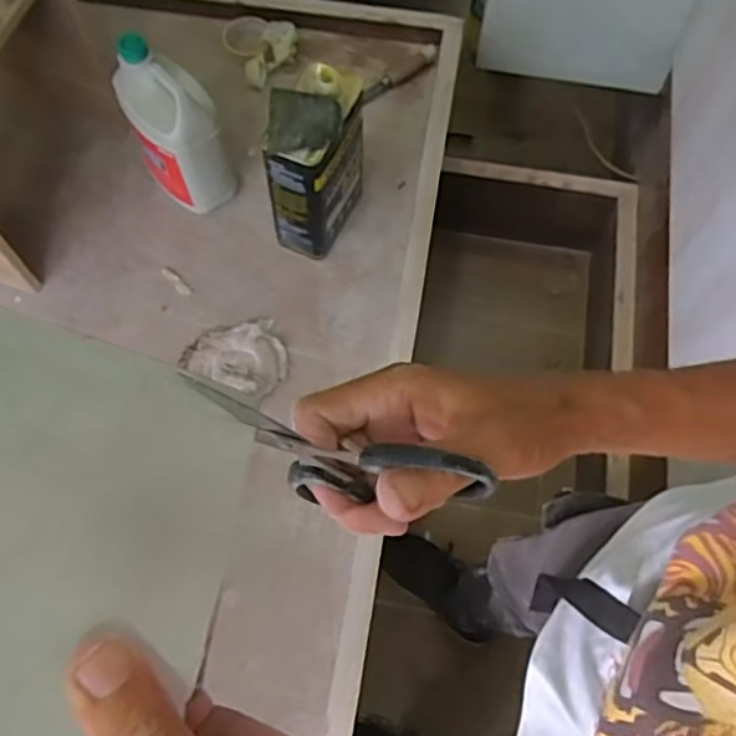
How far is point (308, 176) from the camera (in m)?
1.014
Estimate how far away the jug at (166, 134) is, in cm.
110.7
